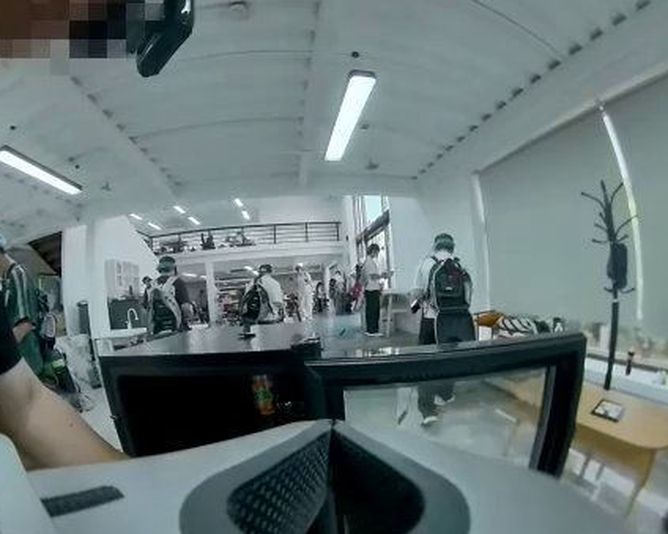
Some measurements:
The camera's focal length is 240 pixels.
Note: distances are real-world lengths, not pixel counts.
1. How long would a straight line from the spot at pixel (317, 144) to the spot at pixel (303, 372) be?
Roughly 280.8 cm.
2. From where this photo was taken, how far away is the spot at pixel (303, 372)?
Depth: 25.0 cm.
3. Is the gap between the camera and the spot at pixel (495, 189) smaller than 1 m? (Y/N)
N
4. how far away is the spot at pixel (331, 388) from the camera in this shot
About 23.8 cm.
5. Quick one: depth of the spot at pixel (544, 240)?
About 191.9 cm.
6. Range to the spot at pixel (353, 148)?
About 289.7 cm from the camera.
